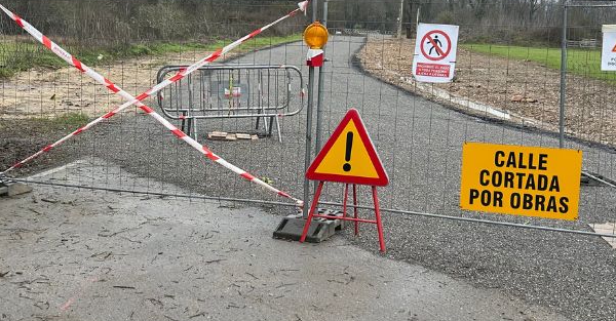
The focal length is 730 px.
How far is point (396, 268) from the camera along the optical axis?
17.4 feet

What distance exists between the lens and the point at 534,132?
1191 centimetres

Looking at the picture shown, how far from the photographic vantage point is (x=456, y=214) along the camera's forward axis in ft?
22.5

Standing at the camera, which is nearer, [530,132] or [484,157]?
[484,157]

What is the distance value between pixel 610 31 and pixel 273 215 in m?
3.37

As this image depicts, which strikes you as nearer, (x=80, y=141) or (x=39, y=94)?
(x=80, y=141)

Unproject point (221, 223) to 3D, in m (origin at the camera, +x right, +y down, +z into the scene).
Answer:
(-0.76, 0.54, 6.35)

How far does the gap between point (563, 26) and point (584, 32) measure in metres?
0.21

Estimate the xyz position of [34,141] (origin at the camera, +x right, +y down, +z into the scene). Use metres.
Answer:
(-3.82, -0.27, 10.05)

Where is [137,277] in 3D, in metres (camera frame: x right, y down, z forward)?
(-1.15, 0.79, 4.93)

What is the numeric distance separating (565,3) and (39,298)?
17.6 feet

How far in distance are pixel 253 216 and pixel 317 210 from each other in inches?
24.2

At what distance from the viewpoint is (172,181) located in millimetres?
8038

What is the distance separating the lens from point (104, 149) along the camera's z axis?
32.2 ft

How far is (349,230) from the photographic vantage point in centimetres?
623

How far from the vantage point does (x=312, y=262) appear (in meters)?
5.38

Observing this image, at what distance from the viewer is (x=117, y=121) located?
502 inches

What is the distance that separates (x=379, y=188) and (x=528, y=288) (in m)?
3.25

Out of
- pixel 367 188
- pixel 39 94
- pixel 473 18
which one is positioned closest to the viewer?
pixel 473 18

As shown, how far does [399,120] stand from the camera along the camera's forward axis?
13315 mm

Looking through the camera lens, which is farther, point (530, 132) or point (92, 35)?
point (530, 132)

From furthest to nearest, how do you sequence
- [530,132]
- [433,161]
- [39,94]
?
[39,94] > [530,132] > [433,161]

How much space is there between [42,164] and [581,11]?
6.21m
